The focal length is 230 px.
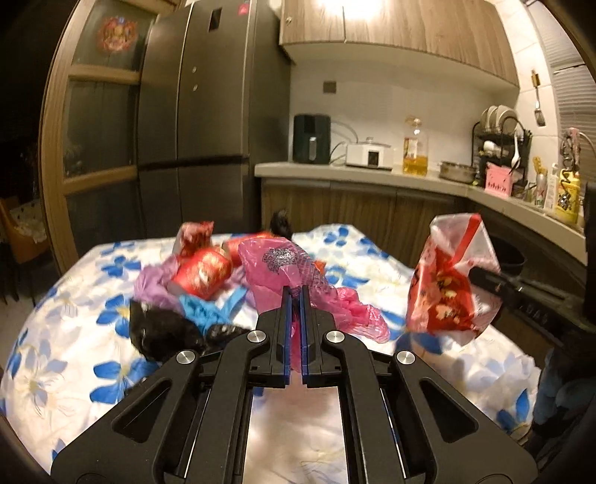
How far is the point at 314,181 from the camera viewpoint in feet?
3.157

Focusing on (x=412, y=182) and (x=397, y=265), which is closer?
(x=397, y=265)

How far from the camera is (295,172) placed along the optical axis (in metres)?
0.956

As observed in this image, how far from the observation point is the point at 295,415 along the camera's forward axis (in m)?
0.151

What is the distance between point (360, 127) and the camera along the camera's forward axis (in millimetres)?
1309

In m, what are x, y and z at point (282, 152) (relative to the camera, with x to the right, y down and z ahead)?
(-0.080, -0.523, 1.330)

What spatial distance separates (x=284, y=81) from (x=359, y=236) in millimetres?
1170

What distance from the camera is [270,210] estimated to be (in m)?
1.056

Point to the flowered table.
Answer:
(93, 283)

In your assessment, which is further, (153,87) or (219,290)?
(153,87)

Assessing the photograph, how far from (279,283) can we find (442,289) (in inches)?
5.97

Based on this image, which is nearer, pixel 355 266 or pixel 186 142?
pixel 355 266

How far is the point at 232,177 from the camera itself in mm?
902

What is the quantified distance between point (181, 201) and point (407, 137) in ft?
4.167

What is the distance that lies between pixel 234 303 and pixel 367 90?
1516 mm

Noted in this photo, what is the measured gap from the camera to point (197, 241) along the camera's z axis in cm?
36.2

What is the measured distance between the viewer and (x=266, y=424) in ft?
0.453

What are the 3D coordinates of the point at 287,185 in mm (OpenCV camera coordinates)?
(-35, -231, 996)

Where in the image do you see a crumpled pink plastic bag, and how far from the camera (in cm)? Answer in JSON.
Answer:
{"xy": [276, 268], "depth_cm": 14.2}
